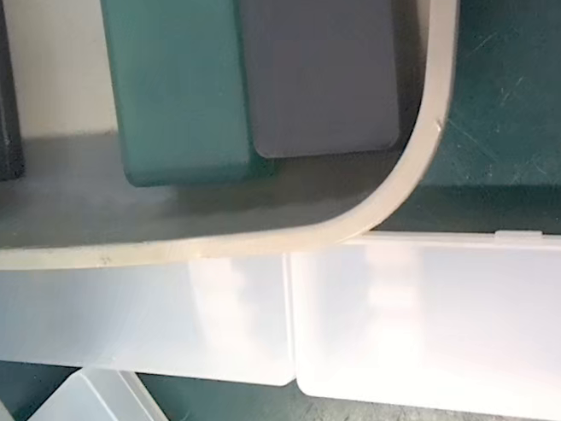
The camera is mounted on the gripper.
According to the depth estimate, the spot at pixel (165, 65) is 0.269 metres from the camera.
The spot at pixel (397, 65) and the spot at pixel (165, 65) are 0.104 metres apart.
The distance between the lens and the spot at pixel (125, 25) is 0.277 metres.
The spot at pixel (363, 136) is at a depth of 0.227 metres.
